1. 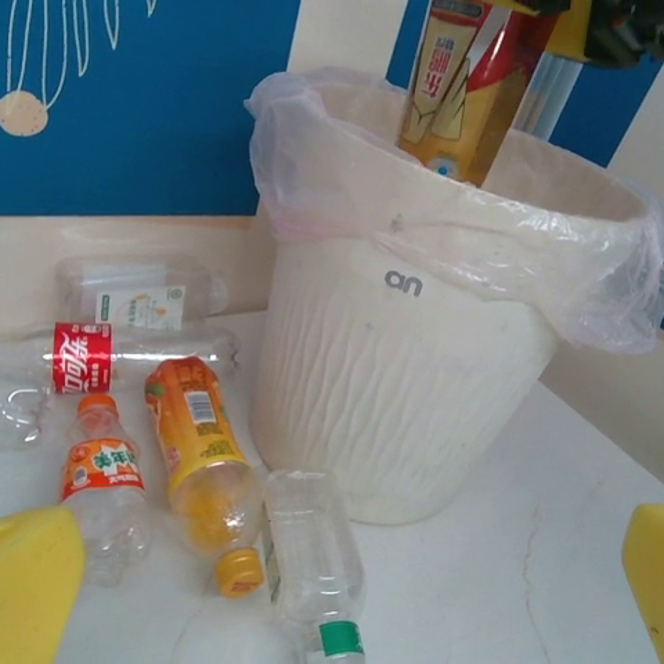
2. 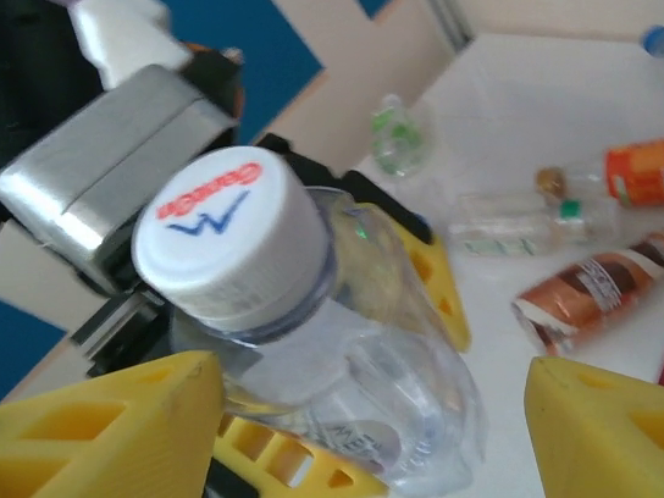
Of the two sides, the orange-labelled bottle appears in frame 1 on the left.
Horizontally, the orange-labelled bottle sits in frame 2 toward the right.
